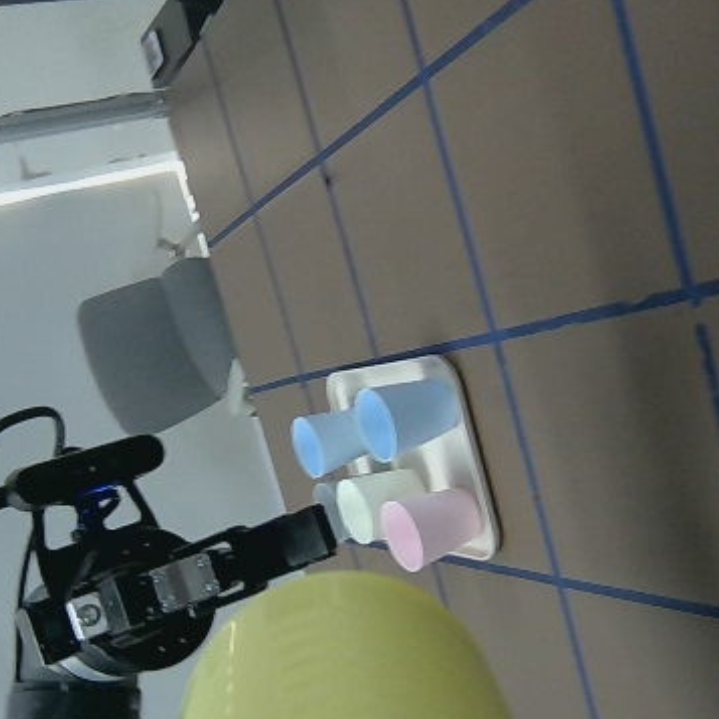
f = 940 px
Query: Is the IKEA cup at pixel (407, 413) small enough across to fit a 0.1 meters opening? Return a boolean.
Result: True
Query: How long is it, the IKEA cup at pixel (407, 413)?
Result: 0.106 meters.
